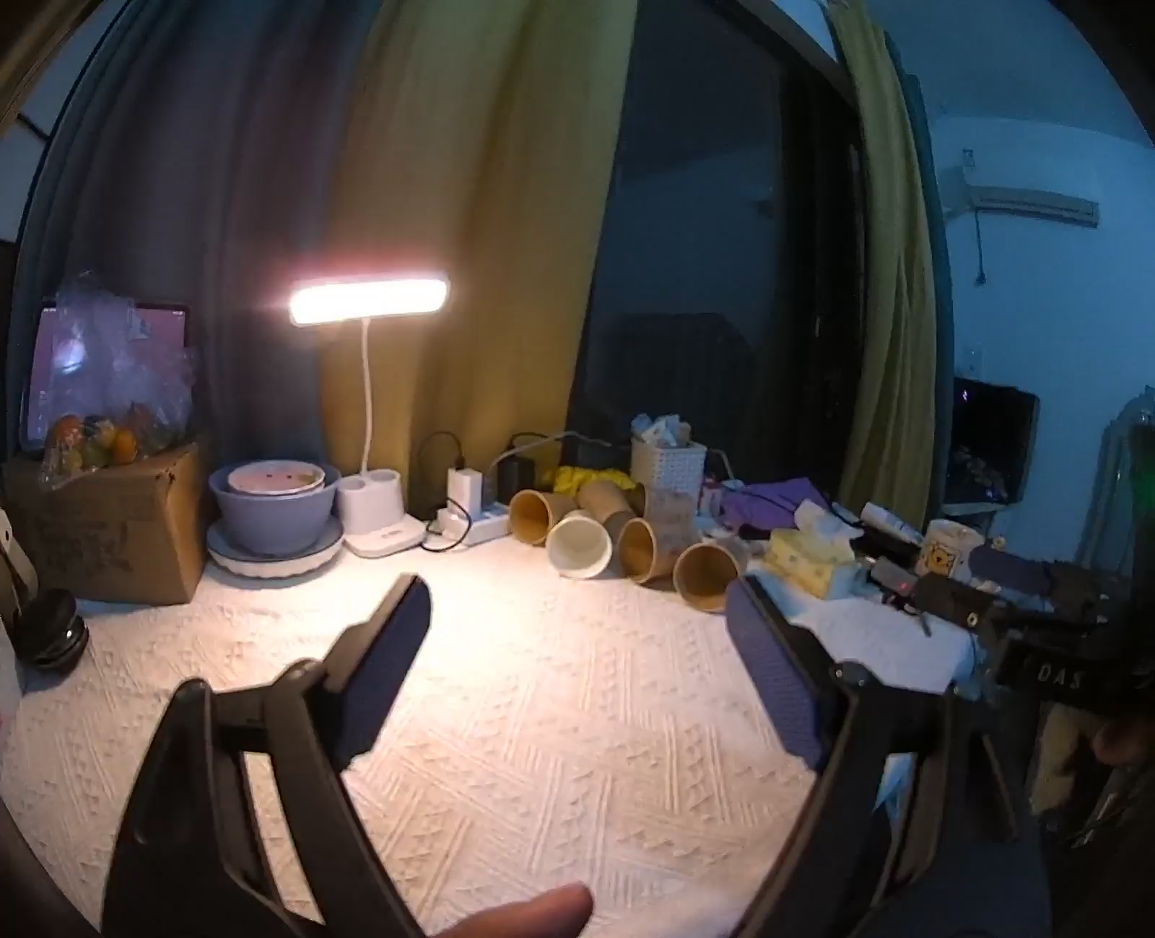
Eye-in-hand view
[request] Of the tan paper cup near <535, 512> and the white cup near <579, 548>, which is a longer way from the camera?
[reply] the tan paper cup
[request] Would you mind estimating how wide the white cup near <579, 548> is, in cm?
[reply] ~7 cm
[request] Is the bowl near <274, 525> nearer the camera than the desk lamp near <370, 506>, or is it the reverse?
[reply] the bowl
[request] How far would I have to move to get from the white cup near <579, 548> to the desk lamp near <370, 506> in a straight line, in cm?
[reply] ~26 cm
